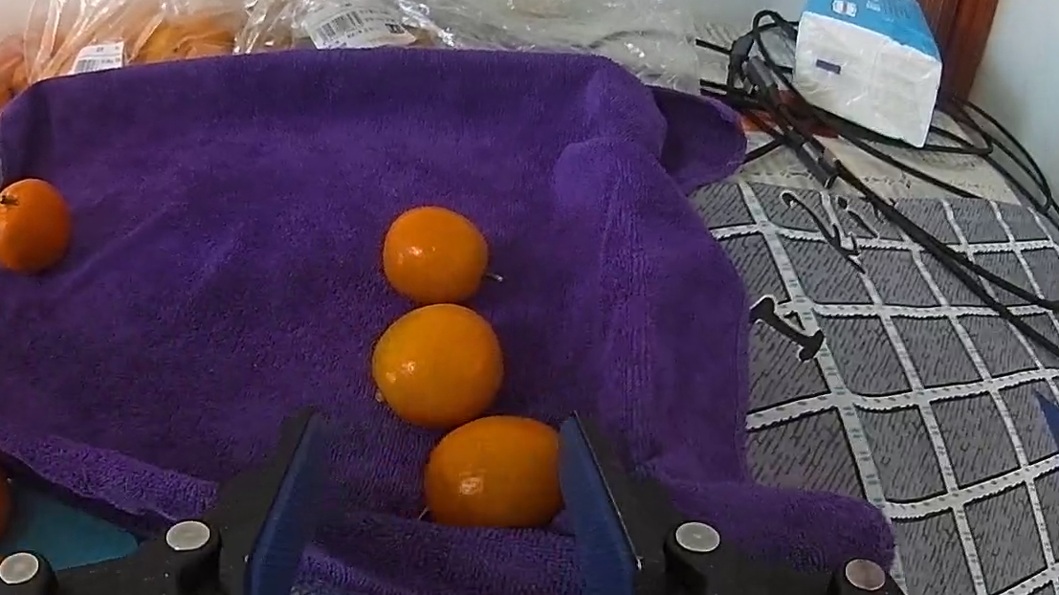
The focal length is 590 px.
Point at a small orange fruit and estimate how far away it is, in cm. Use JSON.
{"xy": [438, 366], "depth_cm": 14.7}
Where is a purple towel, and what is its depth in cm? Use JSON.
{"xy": [220, 293], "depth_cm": 20.1}
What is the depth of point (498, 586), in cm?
10.5
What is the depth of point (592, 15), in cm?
31.1
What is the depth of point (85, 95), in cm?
27.8
